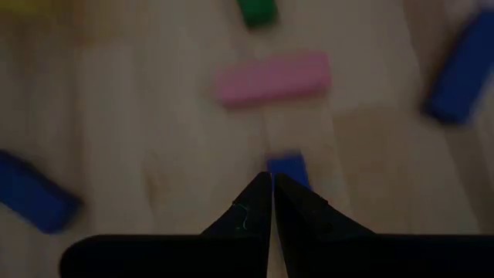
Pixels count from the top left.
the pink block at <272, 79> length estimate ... 7.8 centimeters
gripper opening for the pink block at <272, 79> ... 3.1 centimeters
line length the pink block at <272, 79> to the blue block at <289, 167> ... 6.1 centimeters
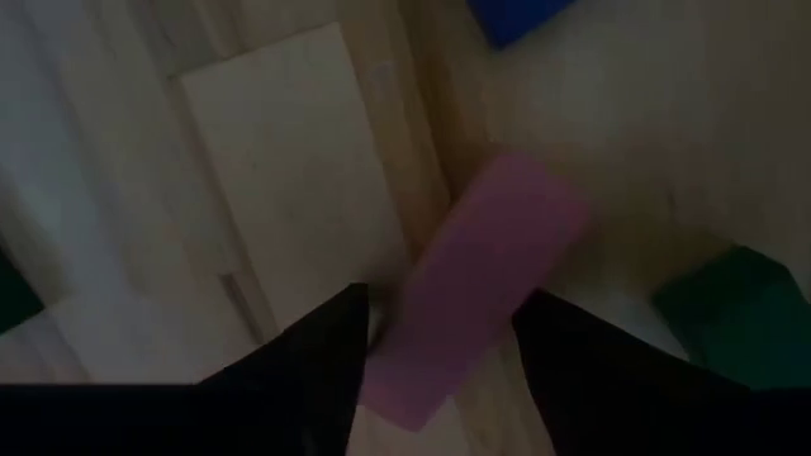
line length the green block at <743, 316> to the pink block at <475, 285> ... 5.3 centimeters
